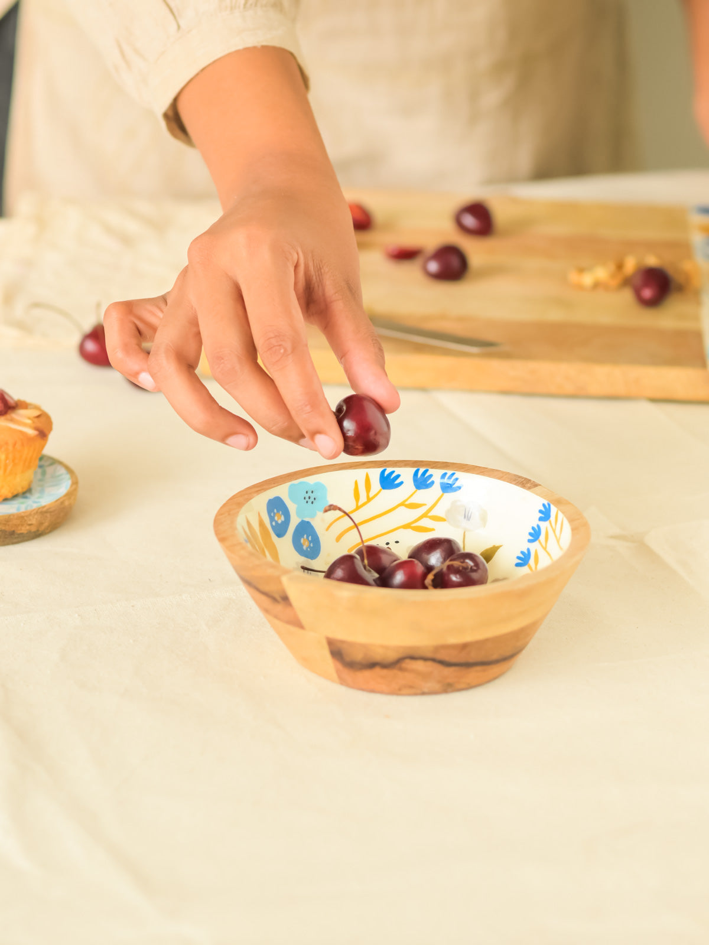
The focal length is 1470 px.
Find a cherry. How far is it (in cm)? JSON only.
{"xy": [362, 425], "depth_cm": 63.2}
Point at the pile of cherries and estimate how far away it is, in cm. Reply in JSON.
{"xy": [411, 568], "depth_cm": 58.6}
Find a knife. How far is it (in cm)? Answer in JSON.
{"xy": [429, 336], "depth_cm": 96.0}
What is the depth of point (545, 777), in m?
0.538
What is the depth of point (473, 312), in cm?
104.6
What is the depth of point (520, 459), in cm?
84.4
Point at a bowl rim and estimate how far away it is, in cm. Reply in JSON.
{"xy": [480, 590], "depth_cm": 53.7}
